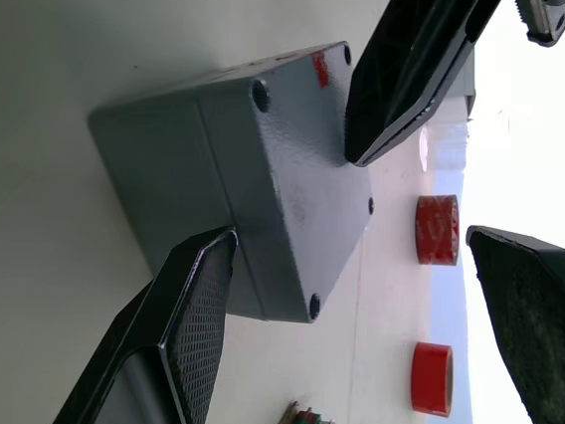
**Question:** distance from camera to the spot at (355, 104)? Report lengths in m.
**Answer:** 0.127m

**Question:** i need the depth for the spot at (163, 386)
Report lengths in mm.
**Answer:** 60mm

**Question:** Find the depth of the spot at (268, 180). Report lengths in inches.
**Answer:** 3.9in

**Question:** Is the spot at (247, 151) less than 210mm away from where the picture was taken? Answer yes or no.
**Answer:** yes

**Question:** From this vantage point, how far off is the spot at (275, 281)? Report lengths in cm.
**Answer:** 11.0cm

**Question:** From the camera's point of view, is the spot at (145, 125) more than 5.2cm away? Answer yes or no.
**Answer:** yes

